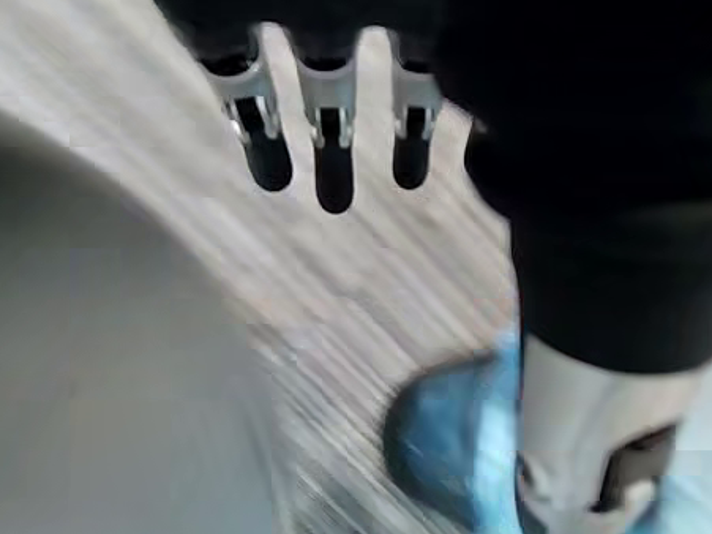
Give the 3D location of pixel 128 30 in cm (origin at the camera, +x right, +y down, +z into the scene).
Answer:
(-27.1, -28.1, 60.3)

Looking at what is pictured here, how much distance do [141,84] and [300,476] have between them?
0.490 m

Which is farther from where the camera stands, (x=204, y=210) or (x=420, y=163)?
(x=204, y=210)

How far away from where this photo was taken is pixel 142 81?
0.592 meters

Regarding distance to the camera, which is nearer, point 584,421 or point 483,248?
point 584,421

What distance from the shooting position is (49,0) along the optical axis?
580 mm

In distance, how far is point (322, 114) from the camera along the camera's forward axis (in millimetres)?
146

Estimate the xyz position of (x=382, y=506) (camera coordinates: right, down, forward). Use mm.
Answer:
(32, 283, 549)

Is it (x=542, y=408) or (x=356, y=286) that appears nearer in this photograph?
(x=542, y=408)

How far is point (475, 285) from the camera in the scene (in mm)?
676

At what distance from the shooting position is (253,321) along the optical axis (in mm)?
555

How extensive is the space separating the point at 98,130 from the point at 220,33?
0.554 m

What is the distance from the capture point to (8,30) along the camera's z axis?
55.5 centimetres

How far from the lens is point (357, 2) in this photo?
0.069m

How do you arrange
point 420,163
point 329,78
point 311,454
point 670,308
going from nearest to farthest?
point 670,308
point 329,78
point 420,163
point 311,454

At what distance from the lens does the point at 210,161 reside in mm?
592

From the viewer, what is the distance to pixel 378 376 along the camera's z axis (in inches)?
23.16

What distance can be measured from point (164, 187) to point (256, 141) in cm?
45.2

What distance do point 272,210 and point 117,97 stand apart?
212 mm

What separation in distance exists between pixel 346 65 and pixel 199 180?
495mm

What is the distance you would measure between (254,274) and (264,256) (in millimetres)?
25

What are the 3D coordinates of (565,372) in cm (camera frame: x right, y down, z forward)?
(2.9, 1.4, 6.3)

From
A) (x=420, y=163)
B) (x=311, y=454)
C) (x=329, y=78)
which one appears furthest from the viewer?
(x=311, y=454)
